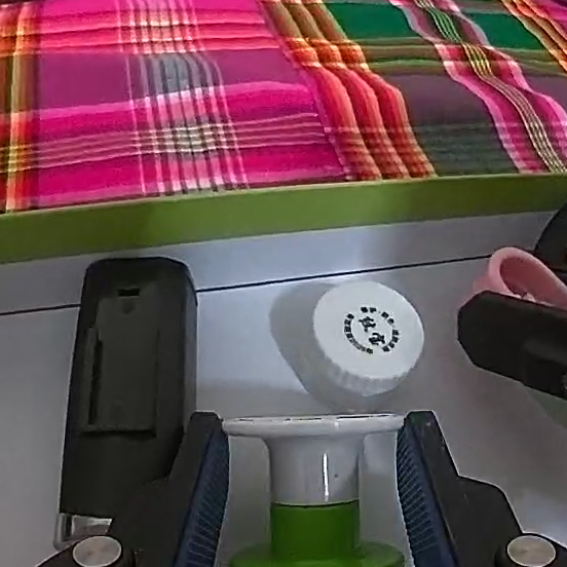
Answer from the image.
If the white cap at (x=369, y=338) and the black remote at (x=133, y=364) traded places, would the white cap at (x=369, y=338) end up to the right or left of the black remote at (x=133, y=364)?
Left.

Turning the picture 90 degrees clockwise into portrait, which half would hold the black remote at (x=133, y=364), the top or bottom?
Top.

